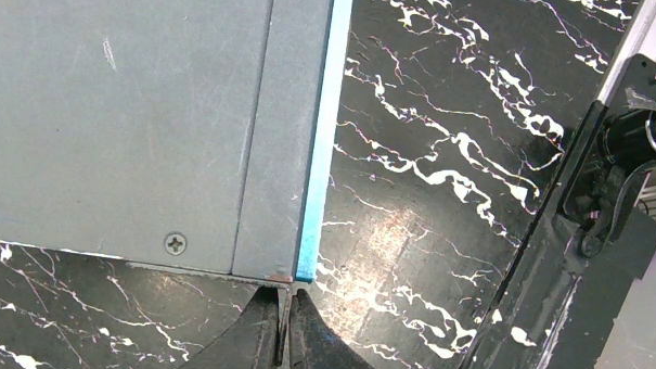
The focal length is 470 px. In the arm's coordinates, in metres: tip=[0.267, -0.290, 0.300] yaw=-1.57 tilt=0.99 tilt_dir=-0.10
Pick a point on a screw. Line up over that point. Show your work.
Screw: pixel (175, 242)
Going straight down, the gripper lands at: (242, 287)
Offset right in the image: about -0.031 m
Offset up in the image: about 0.012 m
Image right, in the arm's axes = (cos(yaw), sin(yaw)) = (cos(-1.57), sin(-1.57)) = (0.001, -1.000)
Image up, in the arm's axes = (-sin(yaw), cos(yaw)) = (1.000, 0.001)
Move = offset right * image right + offset up * image up = -0.031 * (0.001, -1.000) + 0.012 * (1.000, 0.001) = (0.012, 0.031) m
Goal = tip + move = (0.267, -0.290) + (0.012, 0.031) = (0.279, -0.259) m
Distance to move = sqrt(0.012^2 + 0.031^2) = 0.033 m
Lined up to begin with (within 0.02 m)? 0.033 >= 0.02, so no
